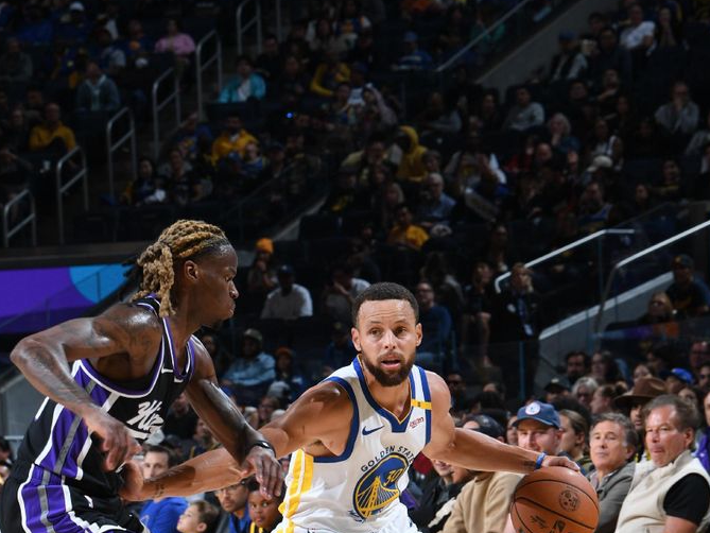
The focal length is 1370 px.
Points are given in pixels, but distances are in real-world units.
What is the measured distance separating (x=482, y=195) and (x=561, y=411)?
23.7 feet

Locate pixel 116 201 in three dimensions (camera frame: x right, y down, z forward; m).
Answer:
(-3.30, -0.90, 19.01)

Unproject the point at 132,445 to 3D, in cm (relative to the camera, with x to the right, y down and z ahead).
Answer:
(-70, 56, 431)

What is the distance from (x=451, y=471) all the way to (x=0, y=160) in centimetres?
1162

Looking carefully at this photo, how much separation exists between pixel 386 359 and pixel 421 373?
351 mm

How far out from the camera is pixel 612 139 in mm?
15417

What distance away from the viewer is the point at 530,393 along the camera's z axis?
1192 centimetres

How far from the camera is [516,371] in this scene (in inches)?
473

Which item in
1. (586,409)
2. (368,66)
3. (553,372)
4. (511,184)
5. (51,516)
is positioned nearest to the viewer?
(51,516)

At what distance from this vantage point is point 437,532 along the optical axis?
846 cm

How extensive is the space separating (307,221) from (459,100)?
122 inches

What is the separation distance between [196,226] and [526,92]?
12.4 m

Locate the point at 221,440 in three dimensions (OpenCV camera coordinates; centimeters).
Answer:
(-50, 66, 517)

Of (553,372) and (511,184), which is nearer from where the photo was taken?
(553,372)

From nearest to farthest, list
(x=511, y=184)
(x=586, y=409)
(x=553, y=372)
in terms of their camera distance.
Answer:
(x=586, y=409), (x=553, y=372), (x=511, y=184)

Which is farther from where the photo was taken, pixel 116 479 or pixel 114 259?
pixel 114 259

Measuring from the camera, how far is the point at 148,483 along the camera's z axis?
4979 millimetres

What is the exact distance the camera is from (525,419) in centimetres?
804

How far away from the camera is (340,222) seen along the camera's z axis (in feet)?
52.8

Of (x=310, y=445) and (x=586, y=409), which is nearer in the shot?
(x=310, y=445)

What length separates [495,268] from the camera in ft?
46.2

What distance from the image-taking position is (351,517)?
5.72m

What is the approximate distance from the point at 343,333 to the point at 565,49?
6.75m
